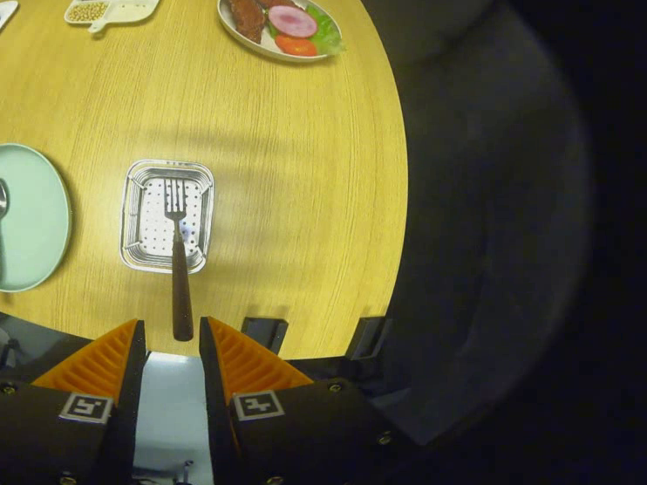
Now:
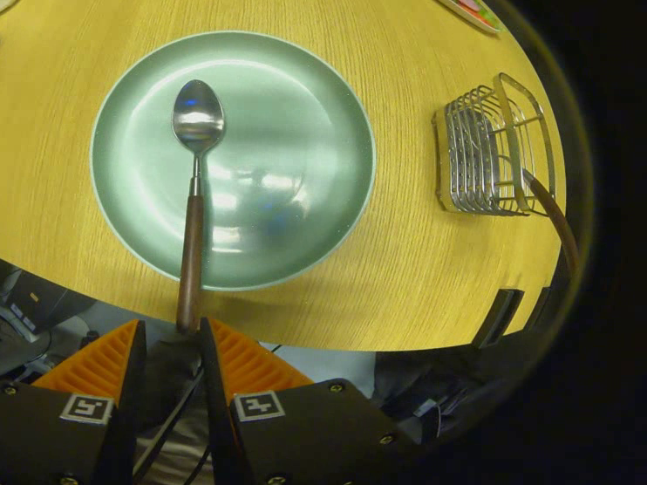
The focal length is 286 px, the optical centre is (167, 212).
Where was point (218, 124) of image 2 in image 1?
[2, 204]
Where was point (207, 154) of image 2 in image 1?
[0, 220]
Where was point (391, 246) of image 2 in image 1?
[104, 273]
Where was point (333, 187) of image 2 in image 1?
[59, 237]
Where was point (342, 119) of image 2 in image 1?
[64, 196]
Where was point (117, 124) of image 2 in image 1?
out of view
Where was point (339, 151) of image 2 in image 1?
[63, 216]
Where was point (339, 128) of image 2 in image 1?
[64, 202]
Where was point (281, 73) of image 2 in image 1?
[38, 166]
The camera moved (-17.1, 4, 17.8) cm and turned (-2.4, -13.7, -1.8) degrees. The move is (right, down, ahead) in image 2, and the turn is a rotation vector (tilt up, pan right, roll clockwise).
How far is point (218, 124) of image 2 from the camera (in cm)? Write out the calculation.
In image 1: (2, 204)
Lens distortion: too large to triangulate
Depth ≈ 20.4 cm
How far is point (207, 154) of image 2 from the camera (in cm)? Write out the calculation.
In image 1: (0, 220)
Lens distortion: too large to triangulate
Depth ≈ 21.6 cm
